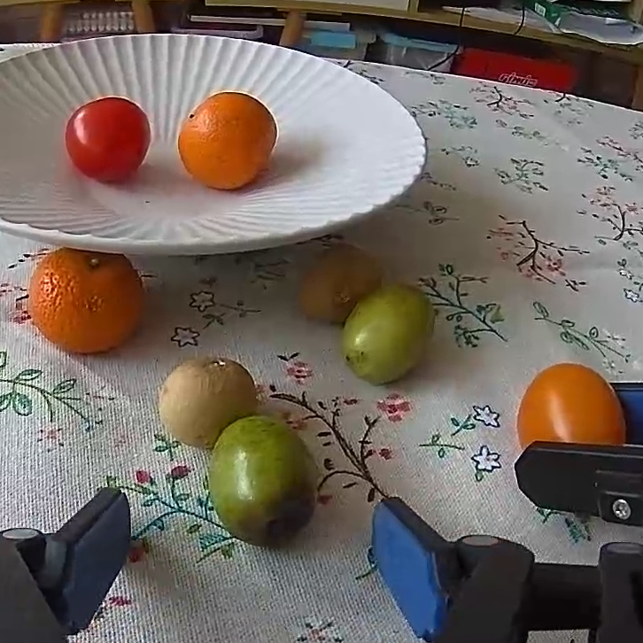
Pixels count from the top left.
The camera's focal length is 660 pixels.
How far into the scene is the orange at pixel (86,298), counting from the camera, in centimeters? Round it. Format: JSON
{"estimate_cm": 19}
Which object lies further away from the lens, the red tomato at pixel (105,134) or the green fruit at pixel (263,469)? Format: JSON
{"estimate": "red tomato"}
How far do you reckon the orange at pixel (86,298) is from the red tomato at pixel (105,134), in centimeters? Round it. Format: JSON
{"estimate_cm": 10}
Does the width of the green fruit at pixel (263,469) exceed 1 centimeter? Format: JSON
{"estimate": true}
